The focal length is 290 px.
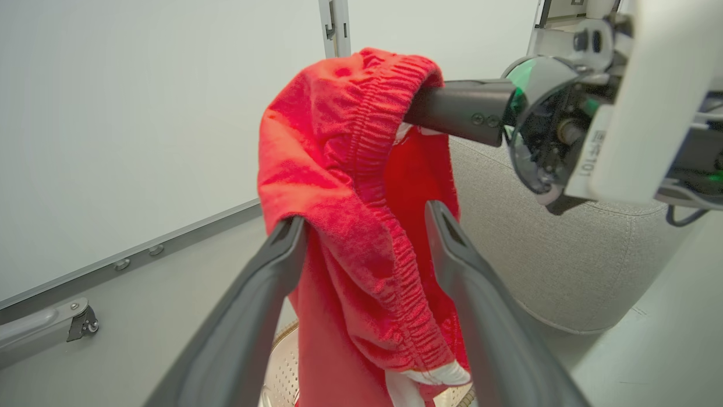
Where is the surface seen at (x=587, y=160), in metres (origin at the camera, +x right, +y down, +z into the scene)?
(0.086, -0.016, 0.106)

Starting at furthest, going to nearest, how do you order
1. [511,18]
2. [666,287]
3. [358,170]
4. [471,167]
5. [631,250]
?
[511,18] > [666,287] > [471,167] > [631,250] > [358,170]

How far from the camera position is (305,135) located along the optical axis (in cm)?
13.6

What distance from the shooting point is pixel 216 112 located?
721mm

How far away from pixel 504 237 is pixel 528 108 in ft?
1.35

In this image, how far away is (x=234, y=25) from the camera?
66.1 centimetres

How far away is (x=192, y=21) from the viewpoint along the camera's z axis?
61.2 cm

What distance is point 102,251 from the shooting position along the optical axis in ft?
2.29

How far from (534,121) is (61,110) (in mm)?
821

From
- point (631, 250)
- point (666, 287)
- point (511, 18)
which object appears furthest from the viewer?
point (511, 18)

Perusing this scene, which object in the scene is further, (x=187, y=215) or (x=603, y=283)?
(x=187, y=215)

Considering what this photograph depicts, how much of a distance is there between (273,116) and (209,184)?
0.75 meters

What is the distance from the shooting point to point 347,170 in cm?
12.1

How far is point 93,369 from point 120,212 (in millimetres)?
361

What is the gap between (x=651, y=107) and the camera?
8.6cm

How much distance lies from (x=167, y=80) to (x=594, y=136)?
789 mm

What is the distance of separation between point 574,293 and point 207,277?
2.703ft

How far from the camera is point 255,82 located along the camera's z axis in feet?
2.44

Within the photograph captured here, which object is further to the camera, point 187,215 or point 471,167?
point 187,215

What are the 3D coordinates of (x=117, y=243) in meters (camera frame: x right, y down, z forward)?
(-0.638, 0.103, 0.712)

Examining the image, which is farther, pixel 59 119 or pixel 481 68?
pixel 481 68

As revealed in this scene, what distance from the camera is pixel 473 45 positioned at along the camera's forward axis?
3.666ft

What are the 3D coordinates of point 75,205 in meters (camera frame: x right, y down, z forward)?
(-0.666, 0.004, 0.628)
